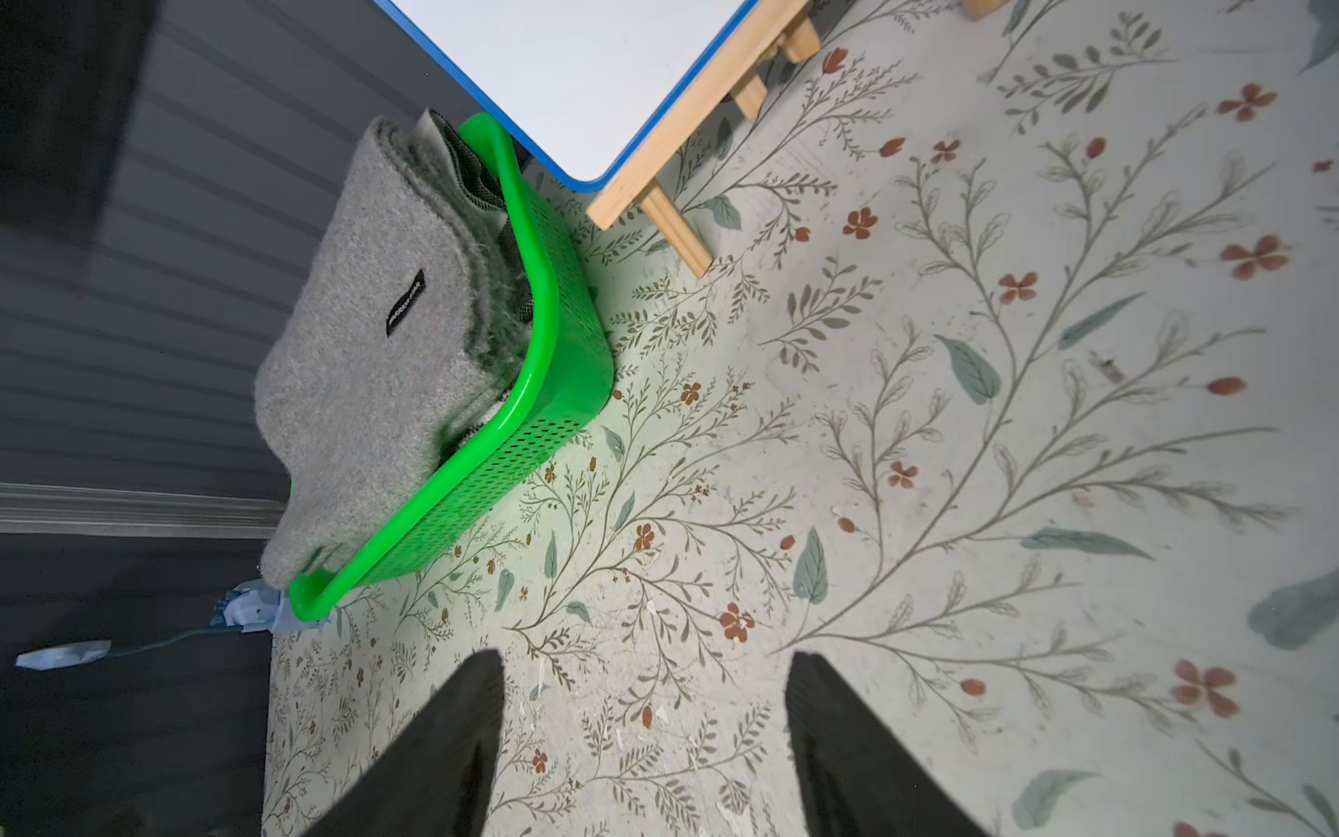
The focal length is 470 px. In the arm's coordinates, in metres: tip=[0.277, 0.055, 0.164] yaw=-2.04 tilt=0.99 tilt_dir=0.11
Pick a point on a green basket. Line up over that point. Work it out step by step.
Green basket: pixel (560, 393)
Where the gripper would land: (879, 622)
Error right in the picture: about -0.155 m
Error up in the picture: about 0.118 m
Picture right, in the arm's axes = (cos(yaw), sin(yaw)) = (cos(-2.04), sin(-2.04)) = (-0.452, -0.892)
Picture up, in the arm's axes = (-sin(yaw), cos(yaw)) = (0.892, -0.452)
Move = error right * picture right + error up * picture up = -0.155 * (-0.452, -0.892) + 0.118 * (0.892, -0.452) = (0.175, 0.085) m
Goal = tip + move = (0.277, 0.055) + (0.175, 0.085) = (0.452, 0.140) m
Length of the move = sqrt(0.175^2 + 0.085^2) = 0.195 m
Lined up already (within 0.02 m)? 0.195 >= 0.02, so no
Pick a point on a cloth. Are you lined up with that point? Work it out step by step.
Cloth: pixel (397, 356)
Where the gripper would land: (879, 622)
Error right in the picture: about -0.253 m
Error up in the picture: about 0.147 m
Picture right, in the arm's axes = (cos(yaw), sin(yaw)) = (cos(-2.04), sin(-2.04)) = (-0.452, -0.892)
Picture up, in the arm's axes = (-sin(yaw), cos(yaw)) = (0.892, -0.452)
Move = error right * picture right + error up * picture up = -0.253 * (-0.452, -0.892) + 0.147 * (0.892, -0.452) = (0.245, 0.159) m
Goal = tip + move = (0.277, 0.055) + (0.245, 0.159) = (0.522, 0.214) m
Length of the move = sqrt(0.245^2 + 0.159^2) = 0.292 m
Lined up (within 0.02 m)? 0.292 >= 0.02, so no
